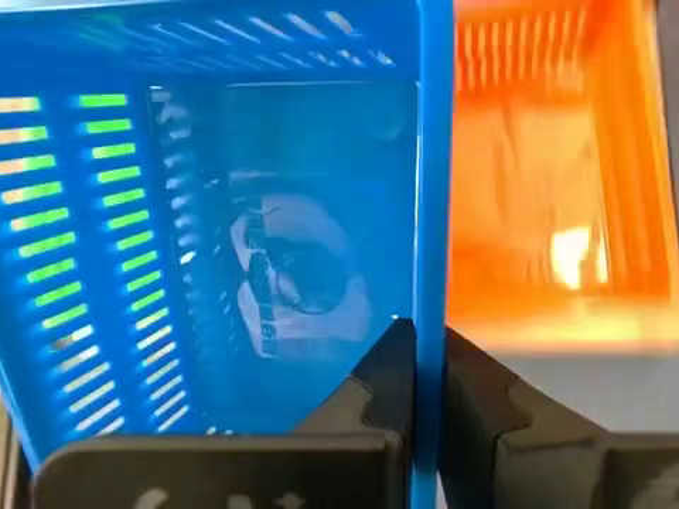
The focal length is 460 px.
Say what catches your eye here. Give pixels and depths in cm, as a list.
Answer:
- blue basket [190, 242]: 19.1 cm

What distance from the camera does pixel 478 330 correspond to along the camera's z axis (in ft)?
0.849

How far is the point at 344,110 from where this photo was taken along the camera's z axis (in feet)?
0.534

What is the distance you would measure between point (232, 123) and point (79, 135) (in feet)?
0.164

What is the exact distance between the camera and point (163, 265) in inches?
7.47

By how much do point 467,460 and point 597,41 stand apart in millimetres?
245

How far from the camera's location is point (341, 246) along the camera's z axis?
175 mm

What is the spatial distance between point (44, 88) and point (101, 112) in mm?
18

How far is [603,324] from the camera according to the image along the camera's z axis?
23.9 cm

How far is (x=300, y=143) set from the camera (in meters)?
0.170

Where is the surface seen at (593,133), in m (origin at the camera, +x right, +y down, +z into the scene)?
(0.145, -0.069, 0.249)

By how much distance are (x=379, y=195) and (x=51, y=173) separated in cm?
10.8

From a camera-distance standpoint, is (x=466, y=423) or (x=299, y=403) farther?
(x=299, y=403)

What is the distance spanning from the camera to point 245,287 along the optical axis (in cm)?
19.0

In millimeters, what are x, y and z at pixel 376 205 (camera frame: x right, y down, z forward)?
(14, -18, 168)

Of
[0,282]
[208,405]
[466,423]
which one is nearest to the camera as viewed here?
[466,423]

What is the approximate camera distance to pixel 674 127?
27.1cm

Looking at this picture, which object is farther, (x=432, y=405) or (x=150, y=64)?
(x=150, y=64)
